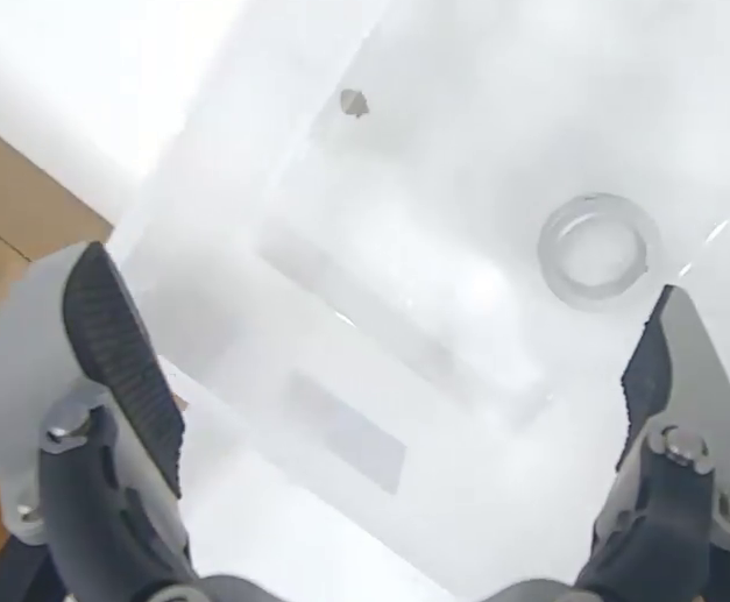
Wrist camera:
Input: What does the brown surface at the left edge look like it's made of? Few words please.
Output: Wood or cardboard, by the look
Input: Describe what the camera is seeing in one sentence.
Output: A gripper with two dark-padded fingers is above a white, bin-like surface holding a clear ring-shaped item and a small grey-brown object, with some brown surface visible at the left edge.
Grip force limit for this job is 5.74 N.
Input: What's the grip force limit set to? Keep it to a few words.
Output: 5.74 N
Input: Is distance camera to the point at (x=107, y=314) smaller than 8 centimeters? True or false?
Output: False
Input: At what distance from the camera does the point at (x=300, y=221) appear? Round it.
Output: ~26 centimeters
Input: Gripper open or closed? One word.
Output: Open
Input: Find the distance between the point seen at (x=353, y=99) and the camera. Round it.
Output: ~23 centimeters
